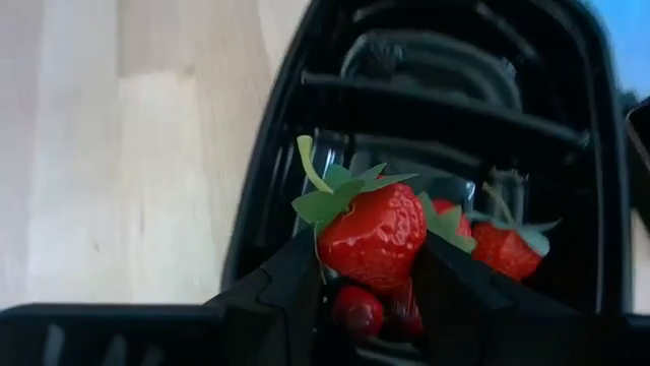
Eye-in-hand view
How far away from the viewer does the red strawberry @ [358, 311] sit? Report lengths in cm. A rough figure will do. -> 14 cm
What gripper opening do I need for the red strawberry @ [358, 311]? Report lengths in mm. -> 21 mm
